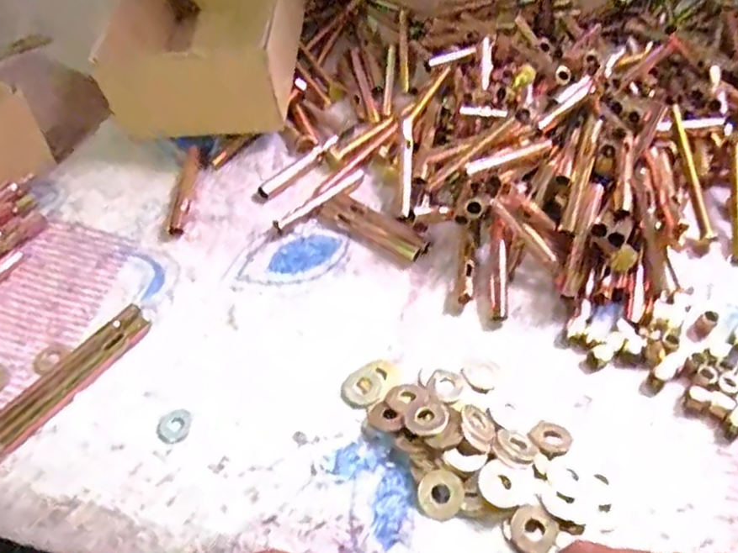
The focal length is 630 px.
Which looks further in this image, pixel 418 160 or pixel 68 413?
pixel 418 160

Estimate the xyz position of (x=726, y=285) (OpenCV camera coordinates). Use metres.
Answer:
(0.255, 0.006, 0.435)

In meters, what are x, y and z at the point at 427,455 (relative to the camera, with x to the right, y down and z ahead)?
(0.033, 0.099, 0.347)

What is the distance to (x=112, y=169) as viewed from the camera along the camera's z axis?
0.50 m

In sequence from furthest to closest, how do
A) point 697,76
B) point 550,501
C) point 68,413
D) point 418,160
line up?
point 697,76 → point 418,160 → point 68,413 → point 550,501

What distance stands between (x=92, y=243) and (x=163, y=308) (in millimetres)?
81

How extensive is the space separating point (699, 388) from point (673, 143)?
0.634 ft

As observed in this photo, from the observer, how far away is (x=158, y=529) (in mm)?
337

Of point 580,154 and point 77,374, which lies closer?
point 77,374

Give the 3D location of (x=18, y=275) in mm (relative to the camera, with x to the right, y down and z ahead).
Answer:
(-235, -1, 433)

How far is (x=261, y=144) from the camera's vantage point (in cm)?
51.4

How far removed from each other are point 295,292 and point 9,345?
0.18 metres

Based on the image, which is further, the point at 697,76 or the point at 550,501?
the point at 697,76

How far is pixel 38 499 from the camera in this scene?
0.35 meters

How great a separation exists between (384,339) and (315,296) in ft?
0.20

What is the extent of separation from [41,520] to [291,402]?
0.15m

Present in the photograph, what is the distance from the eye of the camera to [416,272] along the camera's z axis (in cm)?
44.2

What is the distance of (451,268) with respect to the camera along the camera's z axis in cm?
44.6

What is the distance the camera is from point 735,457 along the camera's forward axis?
35.4 centimetres

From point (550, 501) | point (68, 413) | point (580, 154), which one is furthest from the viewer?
point (580, 154)

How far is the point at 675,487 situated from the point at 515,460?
91mm

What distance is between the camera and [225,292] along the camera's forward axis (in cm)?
43.2

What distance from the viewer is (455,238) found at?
1.521 ft
